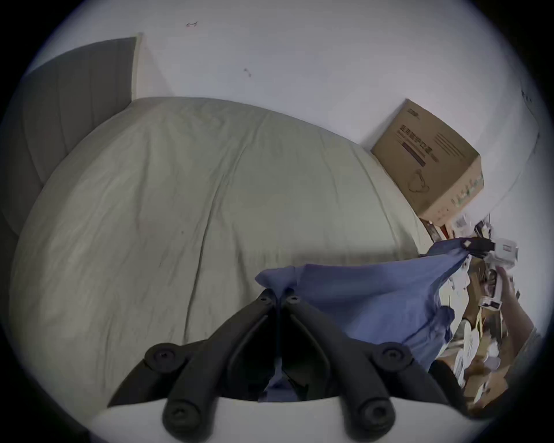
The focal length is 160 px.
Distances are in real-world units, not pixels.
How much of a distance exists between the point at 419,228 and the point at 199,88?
1.23 meters

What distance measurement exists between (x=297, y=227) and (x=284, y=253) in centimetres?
6.4

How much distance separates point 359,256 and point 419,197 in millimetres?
680

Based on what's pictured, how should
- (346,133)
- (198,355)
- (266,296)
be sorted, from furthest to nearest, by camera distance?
(346,133) → (266,296) → (198,355)

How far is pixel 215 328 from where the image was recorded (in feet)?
0.54

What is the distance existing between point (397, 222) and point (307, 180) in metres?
0.37

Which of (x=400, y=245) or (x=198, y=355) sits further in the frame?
(x=400, y=245)

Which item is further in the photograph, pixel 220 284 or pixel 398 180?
pixel 398 180

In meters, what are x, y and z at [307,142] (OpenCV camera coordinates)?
(0.114, -0.303, 0.573)

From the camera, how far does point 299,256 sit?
26.7 centimetres

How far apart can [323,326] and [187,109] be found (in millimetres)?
730

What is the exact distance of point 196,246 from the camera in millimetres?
216

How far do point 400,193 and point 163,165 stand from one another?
3.216 feet

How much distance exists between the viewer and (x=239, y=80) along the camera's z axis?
0.58 m

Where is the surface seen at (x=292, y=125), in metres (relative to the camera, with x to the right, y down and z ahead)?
(0.066, -0.429, 0.646)

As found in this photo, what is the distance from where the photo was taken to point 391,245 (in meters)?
0.38

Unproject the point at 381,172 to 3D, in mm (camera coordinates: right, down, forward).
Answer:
(564, -270, 751)

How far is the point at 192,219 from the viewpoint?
238 millimetres

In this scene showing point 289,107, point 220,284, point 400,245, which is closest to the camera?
point 220,284

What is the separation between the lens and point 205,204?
0.26 meters

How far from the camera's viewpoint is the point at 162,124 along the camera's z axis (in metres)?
0.37

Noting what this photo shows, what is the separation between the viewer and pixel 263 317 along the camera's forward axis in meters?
0.08

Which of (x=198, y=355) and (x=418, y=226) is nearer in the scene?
(x=198, y=355)
